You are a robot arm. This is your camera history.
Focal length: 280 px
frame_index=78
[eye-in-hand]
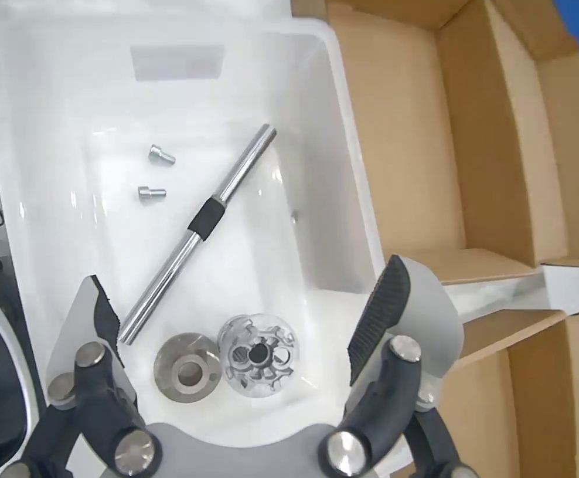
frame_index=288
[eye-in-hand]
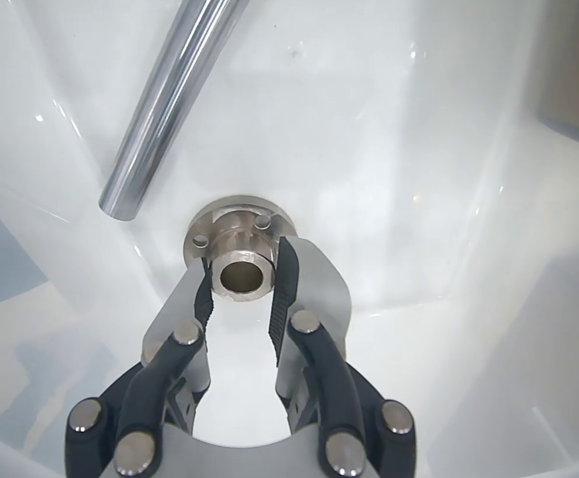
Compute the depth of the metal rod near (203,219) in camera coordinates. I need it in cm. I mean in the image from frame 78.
23.2 centimetres or so.
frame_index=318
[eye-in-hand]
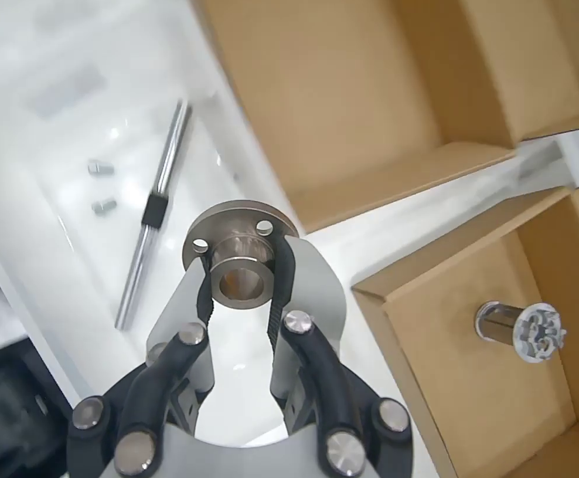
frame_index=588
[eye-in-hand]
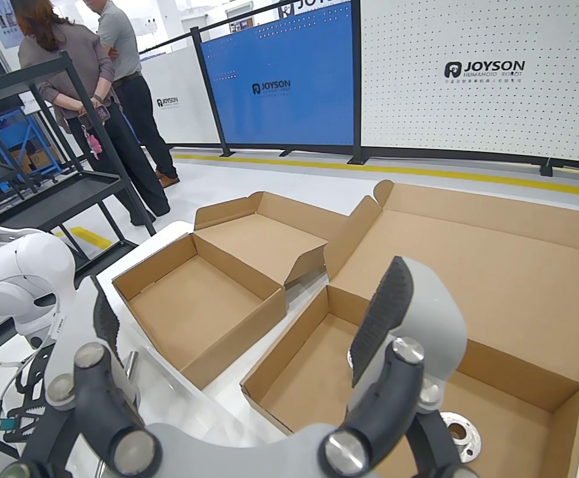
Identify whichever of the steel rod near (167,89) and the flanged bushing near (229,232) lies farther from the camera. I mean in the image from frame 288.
The flanged bushing is further away.
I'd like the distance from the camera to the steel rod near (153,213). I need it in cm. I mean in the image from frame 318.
25.3 centimetres from the camera.
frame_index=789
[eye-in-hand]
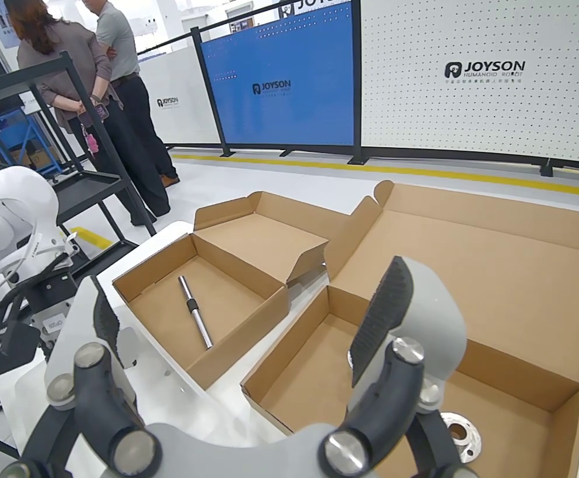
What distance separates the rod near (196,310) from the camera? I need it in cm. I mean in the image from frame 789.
Close to 51.2 centimetres.
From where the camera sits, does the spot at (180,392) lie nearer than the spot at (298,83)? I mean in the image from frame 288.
yep
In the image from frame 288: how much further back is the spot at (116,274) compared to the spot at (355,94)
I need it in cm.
3.5 centimetres behind.
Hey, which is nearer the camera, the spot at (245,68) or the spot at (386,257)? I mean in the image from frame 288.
The spot at (245,68) is closest.
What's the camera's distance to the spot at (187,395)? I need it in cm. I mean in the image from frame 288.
Depth: 7.6 centimetres.
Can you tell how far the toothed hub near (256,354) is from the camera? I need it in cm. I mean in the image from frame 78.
Estimated at 19.5 centimetres.
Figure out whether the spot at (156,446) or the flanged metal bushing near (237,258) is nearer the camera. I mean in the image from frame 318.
The spot at (156,446) is nearer.
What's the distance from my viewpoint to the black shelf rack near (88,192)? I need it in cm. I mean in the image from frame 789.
I'd say 69.4 centimetres.
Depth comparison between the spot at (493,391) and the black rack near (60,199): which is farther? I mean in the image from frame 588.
The black rack near (60,199) is more distant.
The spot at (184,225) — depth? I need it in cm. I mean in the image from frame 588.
Close to 76.7 centimetres.
